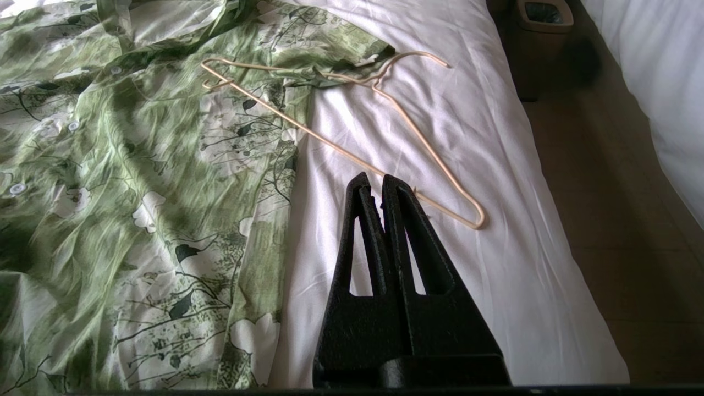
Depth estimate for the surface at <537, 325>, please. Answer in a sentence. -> The surface at <537, 325> sits about 26 centimetres away.
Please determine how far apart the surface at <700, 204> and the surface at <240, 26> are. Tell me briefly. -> Estimated: 88 centimetres.
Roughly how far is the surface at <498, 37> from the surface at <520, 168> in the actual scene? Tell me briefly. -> Around 30 centimetres.
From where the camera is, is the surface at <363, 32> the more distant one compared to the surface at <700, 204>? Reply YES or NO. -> NO.
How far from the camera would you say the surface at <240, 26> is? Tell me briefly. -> Maybe 52 centimetres.
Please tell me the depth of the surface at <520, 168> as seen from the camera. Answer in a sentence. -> The camera is 35 centimetres from the surface at <520, 168>.
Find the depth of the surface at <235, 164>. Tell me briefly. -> Estimated at 36 centimetres.
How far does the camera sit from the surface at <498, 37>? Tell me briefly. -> Maybe 55 centimetres.
